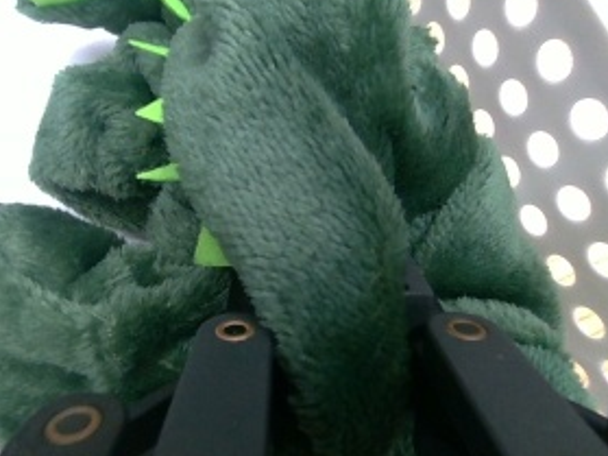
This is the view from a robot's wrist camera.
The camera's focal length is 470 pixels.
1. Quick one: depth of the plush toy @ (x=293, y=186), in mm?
74 mm
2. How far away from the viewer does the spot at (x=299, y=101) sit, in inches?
2.9 in
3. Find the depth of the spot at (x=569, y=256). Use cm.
9.8 cm
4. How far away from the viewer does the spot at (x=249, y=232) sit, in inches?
2.9 in
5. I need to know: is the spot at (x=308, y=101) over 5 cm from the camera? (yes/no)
yes
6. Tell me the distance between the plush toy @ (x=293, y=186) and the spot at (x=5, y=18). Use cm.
14.2 cm
